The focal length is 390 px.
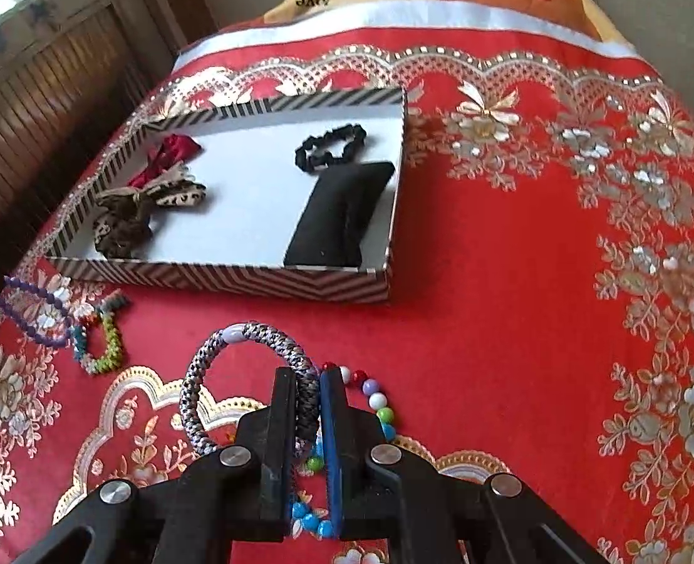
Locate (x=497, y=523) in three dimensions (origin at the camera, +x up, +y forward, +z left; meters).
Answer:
(-0.045, 0.059, -0.030)

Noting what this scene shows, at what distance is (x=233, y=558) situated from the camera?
166 mm

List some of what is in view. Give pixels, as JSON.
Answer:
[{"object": "multicolour bead bracelet", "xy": [378, 402]}, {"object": "grey braided bracelet", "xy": [246, 383]}, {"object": "green spiky bracelet", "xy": [105, 342]}]

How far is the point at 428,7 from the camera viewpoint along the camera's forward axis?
393 mm

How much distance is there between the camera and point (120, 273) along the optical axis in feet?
0.92

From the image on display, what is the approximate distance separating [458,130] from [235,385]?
0.980 feet

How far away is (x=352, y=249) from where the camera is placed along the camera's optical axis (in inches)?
9.61

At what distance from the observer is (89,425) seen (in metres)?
0.23

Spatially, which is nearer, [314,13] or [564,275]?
[564,275]

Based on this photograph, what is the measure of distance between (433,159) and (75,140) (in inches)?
24.31

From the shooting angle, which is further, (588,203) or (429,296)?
(588,203)

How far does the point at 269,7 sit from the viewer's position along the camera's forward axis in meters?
0.71

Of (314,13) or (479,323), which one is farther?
(314,13)

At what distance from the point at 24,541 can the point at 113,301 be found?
8.79 inches

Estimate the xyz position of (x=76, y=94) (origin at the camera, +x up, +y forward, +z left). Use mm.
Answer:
(347, 512, 478)

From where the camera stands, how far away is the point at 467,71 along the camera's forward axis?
377 millimetres

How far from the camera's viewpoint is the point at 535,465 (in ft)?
0.56

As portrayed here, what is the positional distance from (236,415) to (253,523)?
0.16 meters
